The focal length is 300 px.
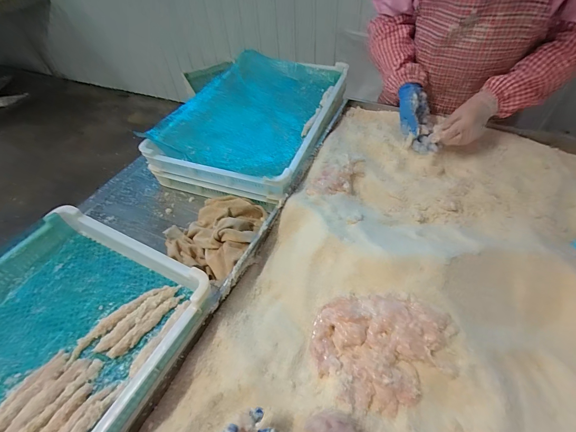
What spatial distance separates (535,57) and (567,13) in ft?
0.28

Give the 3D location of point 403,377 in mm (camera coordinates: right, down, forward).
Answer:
(167, 234, 433)

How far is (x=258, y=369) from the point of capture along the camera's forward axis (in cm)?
45.9

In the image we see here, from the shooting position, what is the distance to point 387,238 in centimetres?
56.7

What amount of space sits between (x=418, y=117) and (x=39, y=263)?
894mm

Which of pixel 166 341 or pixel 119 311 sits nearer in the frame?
pixel 166 341

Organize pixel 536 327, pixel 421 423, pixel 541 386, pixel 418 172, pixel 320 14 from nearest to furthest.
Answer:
pixel 421 423 → pixel 541 386 → pixel 536 327 → pixel 418 172 → pixel 320 14

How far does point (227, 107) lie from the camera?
0.92m

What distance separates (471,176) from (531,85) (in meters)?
0.23

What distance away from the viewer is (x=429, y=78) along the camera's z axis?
77.7cm

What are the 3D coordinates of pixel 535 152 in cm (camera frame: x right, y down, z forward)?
(61.4, -15.8, 74.4)

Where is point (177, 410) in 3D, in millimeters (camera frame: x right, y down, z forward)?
(-161, 283, 436)

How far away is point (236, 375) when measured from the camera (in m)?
0.46

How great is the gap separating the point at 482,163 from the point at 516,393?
1.654 feet

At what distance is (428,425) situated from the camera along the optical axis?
40.6 centimetres

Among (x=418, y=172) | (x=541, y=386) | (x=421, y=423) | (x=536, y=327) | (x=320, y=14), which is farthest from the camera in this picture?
(x=320, y=14)

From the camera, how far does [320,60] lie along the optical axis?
2.00 metres

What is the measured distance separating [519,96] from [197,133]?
0.79 metres

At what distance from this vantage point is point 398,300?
0.48 m

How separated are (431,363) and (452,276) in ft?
0.48

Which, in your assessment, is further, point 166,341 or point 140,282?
point 140,282

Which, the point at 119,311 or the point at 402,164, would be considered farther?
the point at 402,164

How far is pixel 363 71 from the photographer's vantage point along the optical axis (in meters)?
1.93
